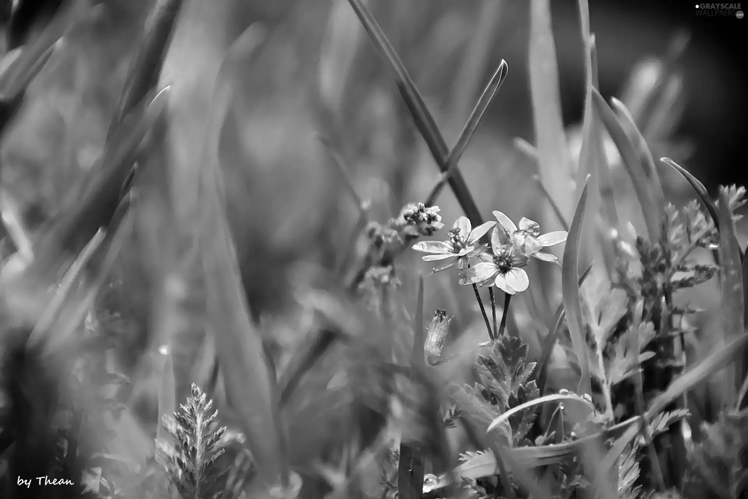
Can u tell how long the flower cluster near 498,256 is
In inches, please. close to 0.9 inches
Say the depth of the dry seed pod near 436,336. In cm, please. Looks like 10.2 centimeters.
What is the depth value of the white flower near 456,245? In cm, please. 10.2 centimeters.
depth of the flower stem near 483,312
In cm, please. Roughly 9.7 centimeters.
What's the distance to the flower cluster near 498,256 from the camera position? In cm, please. 9.8 centimeters or so.
